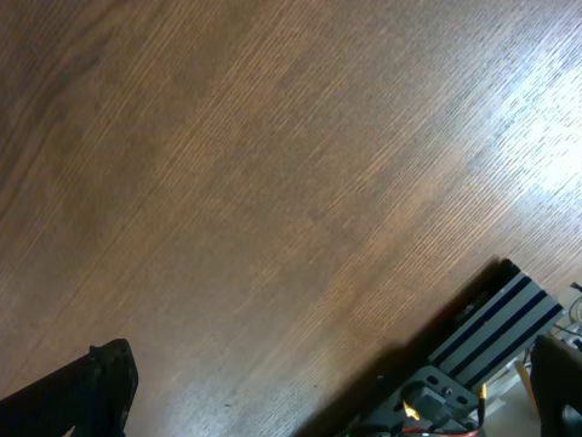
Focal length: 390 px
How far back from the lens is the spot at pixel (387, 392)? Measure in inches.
12.8 in or so.
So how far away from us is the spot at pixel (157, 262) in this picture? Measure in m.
The camera is 0.313 m from the spot at pixel (157, 262).
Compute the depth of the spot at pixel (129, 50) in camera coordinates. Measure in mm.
About 260 mm from the camera.
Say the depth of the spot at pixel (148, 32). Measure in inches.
I'd estimate 10.1 in.
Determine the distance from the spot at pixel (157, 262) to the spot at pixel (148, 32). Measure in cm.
Just about 16.3 cm.
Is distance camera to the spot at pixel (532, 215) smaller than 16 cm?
Nope
